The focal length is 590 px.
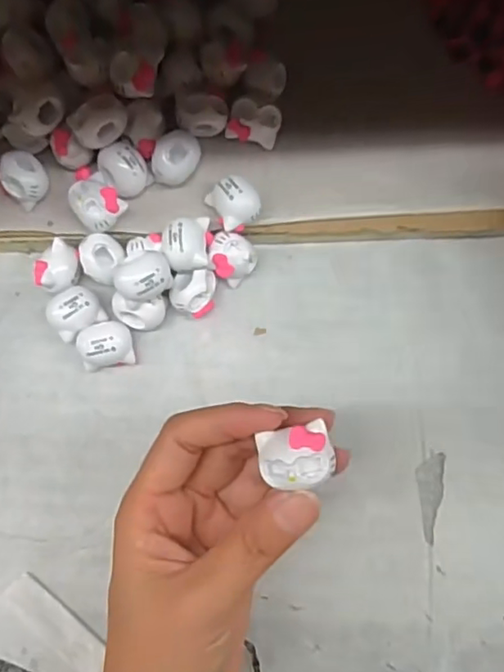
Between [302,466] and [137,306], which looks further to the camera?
[137,306]

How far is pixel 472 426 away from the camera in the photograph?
11.03 inches

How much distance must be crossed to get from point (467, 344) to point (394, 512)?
8.8 cm

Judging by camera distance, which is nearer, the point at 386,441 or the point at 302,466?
the point at 302,466

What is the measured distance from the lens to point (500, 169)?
29.0 centimetres

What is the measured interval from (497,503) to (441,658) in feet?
0.239

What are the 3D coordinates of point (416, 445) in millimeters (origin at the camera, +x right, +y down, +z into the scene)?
(76, 51, 279)

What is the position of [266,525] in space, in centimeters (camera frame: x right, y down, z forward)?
(0.5, 6.2, 19.2)

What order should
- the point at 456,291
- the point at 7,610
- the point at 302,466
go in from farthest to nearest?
1. the point at 456,291
2. the point at 7,610
3. the point at 302,466

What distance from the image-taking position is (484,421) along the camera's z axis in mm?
281

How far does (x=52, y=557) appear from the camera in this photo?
267 mm

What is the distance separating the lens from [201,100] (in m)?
0.277

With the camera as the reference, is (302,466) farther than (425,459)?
No

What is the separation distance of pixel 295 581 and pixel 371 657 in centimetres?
4.6

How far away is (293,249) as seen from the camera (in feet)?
0.996

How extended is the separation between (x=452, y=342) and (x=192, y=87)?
0.175 metres

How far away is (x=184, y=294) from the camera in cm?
27.7

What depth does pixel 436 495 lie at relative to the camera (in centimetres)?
27.5

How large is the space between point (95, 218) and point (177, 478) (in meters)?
0.130

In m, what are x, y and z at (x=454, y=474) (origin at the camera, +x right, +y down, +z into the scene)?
(0.093, 0.064, 0.276)

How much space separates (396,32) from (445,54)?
28 mm

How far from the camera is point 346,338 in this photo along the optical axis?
0.291 m

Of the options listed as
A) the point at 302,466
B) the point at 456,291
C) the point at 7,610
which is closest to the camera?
the point at 302,466
